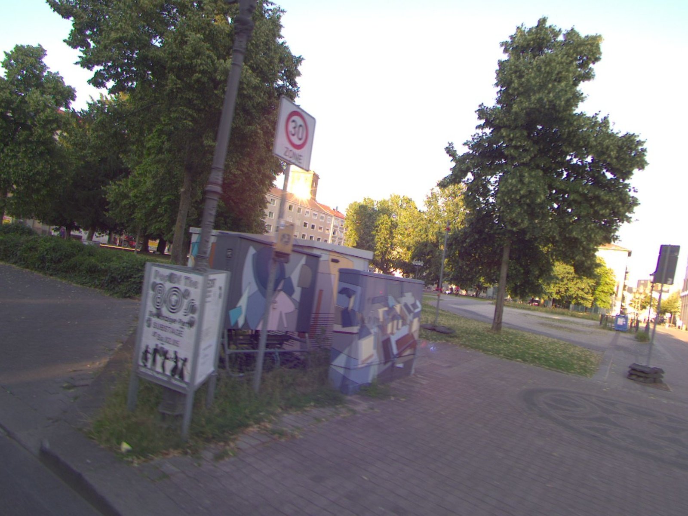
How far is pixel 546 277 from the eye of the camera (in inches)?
496

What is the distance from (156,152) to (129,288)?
16413 mm

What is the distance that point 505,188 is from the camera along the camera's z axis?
35.7 ft

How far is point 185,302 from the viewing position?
326 centimetres

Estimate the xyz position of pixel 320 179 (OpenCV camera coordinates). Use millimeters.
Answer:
(-242, -804, 4599)

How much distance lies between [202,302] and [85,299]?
8.56 meters

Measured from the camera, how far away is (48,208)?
33487mm

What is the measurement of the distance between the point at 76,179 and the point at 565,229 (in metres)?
39.3

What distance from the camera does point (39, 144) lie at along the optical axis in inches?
1323

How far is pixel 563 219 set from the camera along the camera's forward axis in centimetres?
1205

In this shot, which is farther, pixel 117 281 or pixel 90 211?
pixel 90 211

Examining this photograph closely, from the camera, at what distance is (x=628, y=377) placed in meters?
9.20

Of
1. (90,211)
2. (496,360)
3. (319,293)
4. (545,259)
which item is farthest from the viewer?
(90,211)

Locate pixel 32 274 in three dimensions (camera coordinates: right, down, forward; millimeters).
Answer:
(-9631, 493, 13536)

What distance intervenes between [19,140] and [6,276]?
2315 centimetres

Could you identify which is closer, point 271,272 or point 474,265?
point 271,272

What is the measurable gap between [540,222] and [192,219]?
19.2 metres

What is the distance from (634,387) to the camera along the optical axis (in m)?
8.10

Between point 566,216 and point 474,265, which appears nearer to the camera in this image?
point 566,216

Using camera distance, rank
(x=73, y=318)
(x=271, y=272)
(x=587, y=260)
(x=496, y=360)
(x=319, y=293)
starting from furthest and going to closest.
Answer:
(x=587, y=260)
(x=496, y=360)
(x=73, y=318)
(x=319, y=293)
(x=271, y=272)

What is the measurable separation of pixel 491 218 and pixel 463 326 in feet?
11.6

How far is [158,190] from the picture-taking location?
2082 cm

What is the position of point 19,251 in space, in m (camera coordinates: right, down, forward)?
(-11.35, -0.20, 15.32)
